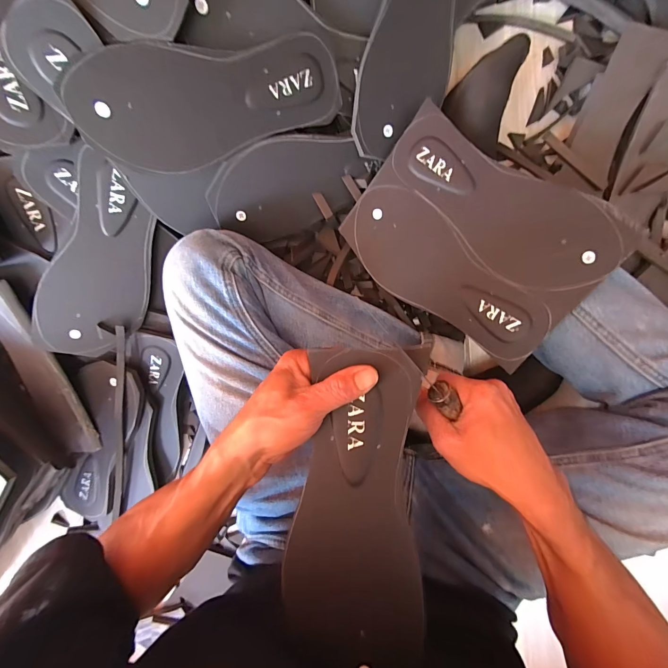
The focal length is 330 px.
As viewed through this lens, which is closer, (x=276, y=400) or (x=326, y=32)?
(x=276, y=400)

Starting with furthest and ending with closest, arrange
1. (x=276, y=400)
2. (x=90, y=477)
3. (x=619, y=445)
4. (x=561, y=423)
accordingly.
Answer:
(x=90, y=477) → (x=561, y=423) → (x=619, y=445) → (x=276, y=400)

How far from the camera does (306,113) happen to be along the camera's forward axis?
0.353 m

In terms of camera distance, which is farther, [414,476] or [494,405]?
[414,476]

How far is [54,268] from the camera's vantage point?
0.364m

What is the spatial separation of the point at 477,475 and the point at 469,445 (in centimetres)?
2.3

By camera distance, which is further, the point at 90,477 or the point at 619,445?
the point at 90,477

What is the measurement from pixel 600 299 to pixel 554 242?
0.238 ft

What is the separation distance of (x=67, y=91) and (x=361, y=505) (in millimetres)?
414

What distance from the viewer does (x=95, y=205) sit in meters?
0.353

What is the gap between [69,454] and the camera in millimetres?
476

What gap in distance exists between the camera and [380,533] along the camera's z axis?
0.243 m

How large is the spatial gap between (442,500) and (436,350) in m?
0.166

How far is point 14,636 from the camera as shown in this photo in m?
0.200

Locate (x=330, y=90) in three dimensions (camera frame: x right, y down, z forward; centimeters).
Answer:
(-0.3, -25.4, 34.9)

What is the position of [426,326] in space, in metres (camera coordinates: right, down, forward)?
(0.125, -0.011, 0.449)

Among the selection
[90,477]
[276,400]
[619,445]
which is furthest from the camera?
[90,477]

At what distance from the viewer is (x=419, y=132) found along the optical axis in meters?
0.355

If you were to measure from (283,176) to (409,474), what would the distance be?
1.171 ft

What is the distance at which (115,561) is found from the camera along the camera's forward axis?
26.0cm

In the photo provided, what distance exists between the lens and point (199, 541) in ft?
0.892

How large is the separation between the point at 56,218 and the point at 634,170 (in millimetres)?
650

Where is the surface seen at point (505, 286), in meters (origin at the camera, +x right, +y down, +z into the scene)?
(0.183, -0.050, 0.354)
